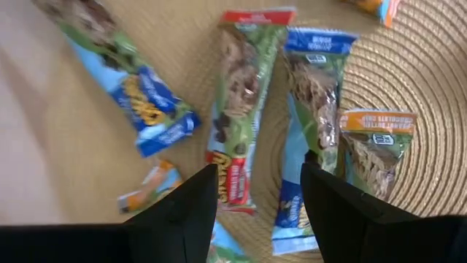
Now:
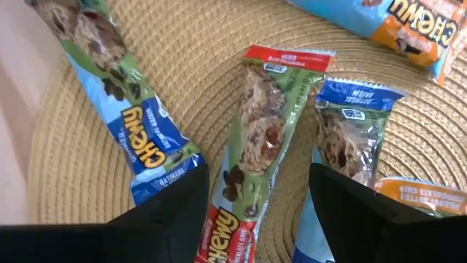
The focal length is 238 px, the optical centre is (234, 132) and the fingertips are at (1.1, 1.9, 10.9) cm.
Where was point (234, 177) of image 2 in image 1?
[222, 122]
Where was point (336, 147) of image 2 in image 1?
[303, 87]
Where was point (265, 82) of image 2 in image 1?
[239, 39]
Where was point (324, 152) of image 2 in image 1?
[294, 93]
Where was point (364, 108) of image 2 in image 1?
[325, 52]
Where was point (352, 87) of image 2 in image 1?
[312, 34]
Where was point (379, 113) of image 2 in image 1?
[338, 56]
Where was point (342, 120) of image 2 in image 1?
[306, 63]
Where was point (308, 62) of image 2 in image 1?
[273, 18]
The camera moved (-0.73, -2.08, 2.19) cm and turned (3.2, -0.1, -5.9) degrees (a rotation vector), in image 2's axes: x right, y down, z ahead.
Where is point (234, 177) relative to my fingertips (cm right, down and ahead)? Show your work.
In image 1: (222, 122)
Lens distortion: small
Without the rotation = (222, 122) rotated by (-3.2, 0.1, 5.9) degrees = (223, 134)
Disparity in y = 134 - 177 = -43 px
Pixels from centre = 134 - 132 = 2 px
Depth = (focal length * move down - pixels from centre * move ahead) / disparity = (238 * (-2.08) - 2 * 2.19) / (-43) = (-495.04 - 4.38) / (-43) = -499.42 / (-43) = 11.6 cm
Right of the camera = (x - centre x) * depth / focal length = (234 - 234) * 11.6 / 238 = 0.0 cm
Down from the camera = (y - centre y) * depth / focal length = (177 - 132) * 11.6 / 238 = 2.2 cm
Offset = (right, down, depth) - fingertips = (0.0, 2.2, 11.6) - (1.1, 1.9, 10.9) = (-1.1, 0.3, 0.7) cm
Would closing now pinch that exact spot? maybe
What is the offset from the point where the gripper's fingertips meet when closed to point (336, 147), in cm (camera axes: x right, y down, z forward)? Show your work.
In image 1: (303, 87)
Lens distortion: small
Without the rotation = (303, 87) rotated by (-3.2, 0.1, 5.9) degrees = (306, 108)
Disparity in y = 108 - 147 = -39 px
Pixels from centre = 108 - 132 = -24 px
Depth = (focal length * move down - pixels from centre * move ahead) / disparity = (238 * (-2.08) - (-24) * 2.19) / (-39) = (-495.04 - (-52.56)) / (-39) = -442.48 / (-39) = 11.3 cm
Right of the camera = (x - centre x) * depth / focal length = (336 - 234) * 11.3 / 238 = 4.8 cm
Down from the camera = (y - centre y) * depth / focal length = (147 - 132) * 11.3 / 238 = 0.7 cm
Offset = (right, down, depth) - fingertips = (4.8, 0.7, 11.3) - (1.1, 1.9, 10.9) = (3.7, -1.2, 0.4) cm
Would closing now pinch that exact spot? maybe
